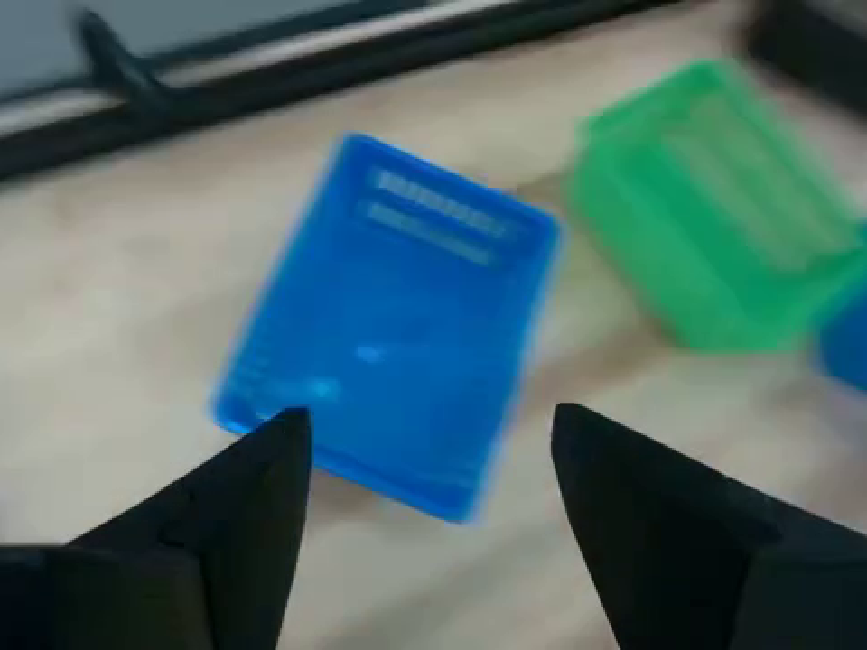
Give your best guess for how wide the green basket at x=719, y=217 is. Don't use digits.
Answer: One hundred fifty-four millimetres
